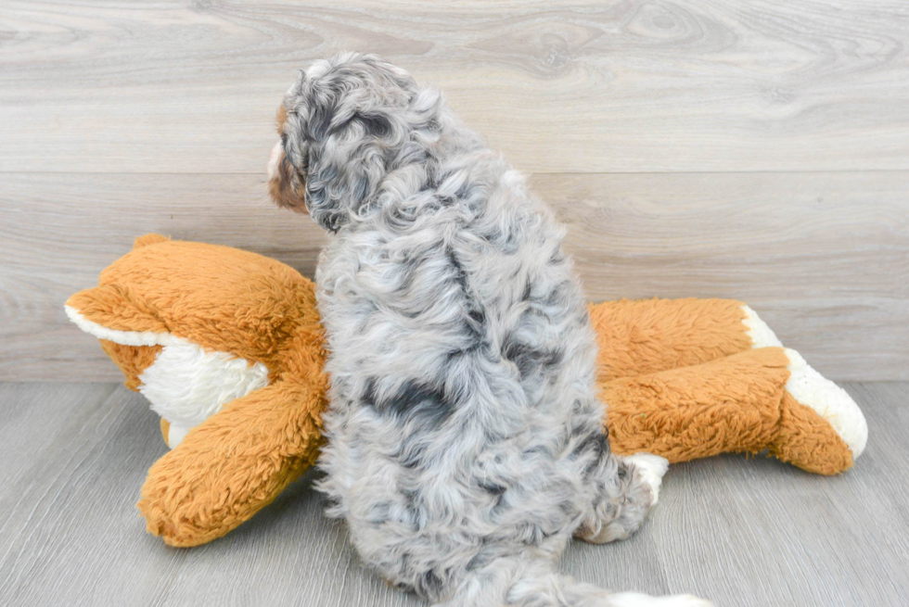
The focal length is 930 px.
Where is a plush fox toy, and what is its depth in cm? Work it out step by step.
Pixel: (277, 385)
Edges: (71, 318), (856, 407)
Size in the image = sqrt((856 - 71)^2 + (407 - 318)^2) = 790 px
Real size ≈ 54.0 cm
Depth = focal length * real size / size in the image = 930 * 54.0 / 790 = 63.6 cm
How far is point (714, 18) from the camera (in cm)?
69.0
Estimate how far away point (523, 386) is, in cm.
53.6
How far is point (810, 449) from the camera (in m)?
0.66
